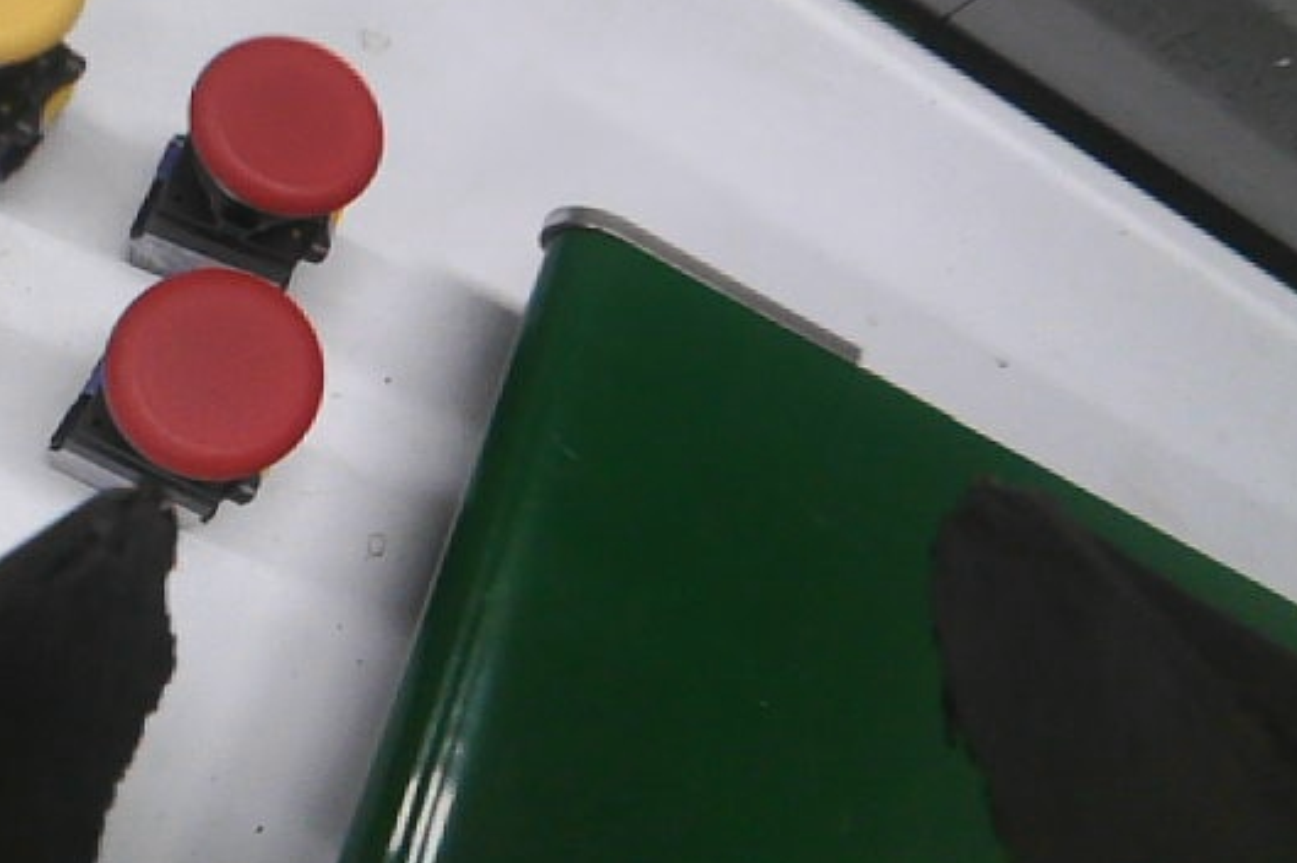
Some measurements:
Prompt: How wide do my fingers need to spread to hold the red button located at (212, 356) in centimeters?
Response: 3.7 cm

